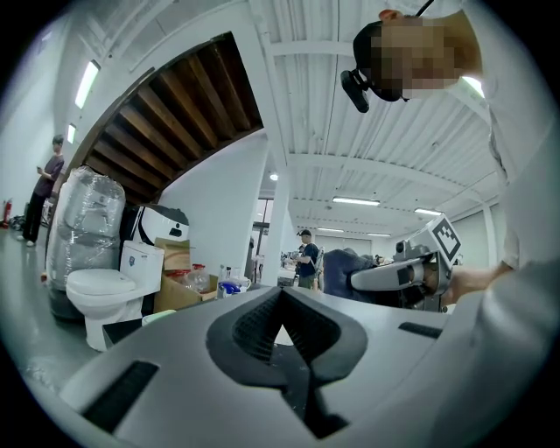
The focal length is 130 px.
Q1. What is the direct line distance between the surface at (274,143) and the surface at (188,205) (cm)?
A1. 146 cm.

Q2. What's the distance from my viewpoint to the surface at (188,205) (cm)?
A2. 153 cm.

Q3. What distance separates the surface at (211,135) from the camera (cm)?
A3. 144 cm.

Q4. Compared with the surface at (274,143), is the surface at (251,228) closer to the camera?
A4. Yes.

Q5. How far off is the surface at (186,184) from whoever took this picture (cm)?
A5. 163 cm.

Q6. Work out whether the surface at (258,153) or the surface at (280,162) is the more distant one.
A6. The surface at (280,162).

